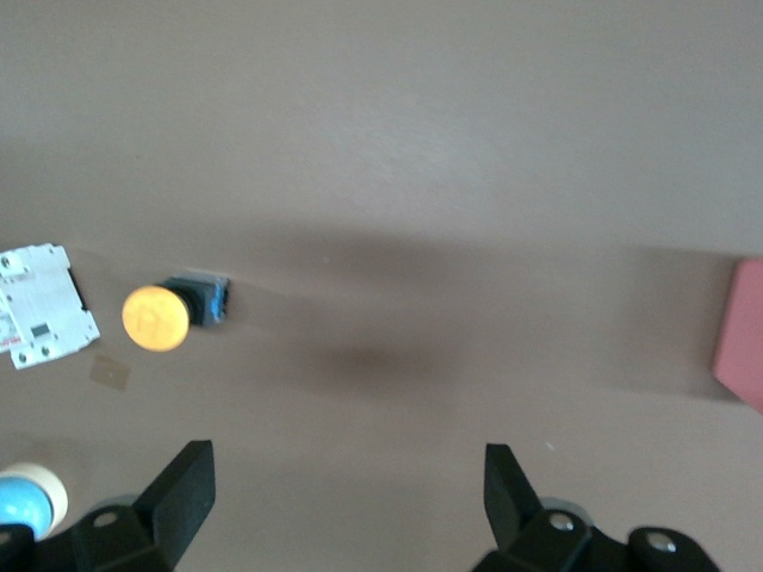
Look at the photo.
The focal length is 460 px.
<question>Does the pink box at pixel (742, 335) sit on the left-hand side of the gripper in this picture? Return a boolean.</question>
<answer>False</answer>
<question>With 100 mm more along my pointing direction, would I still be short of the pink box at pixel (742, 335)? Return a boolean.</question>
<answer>True</answer>
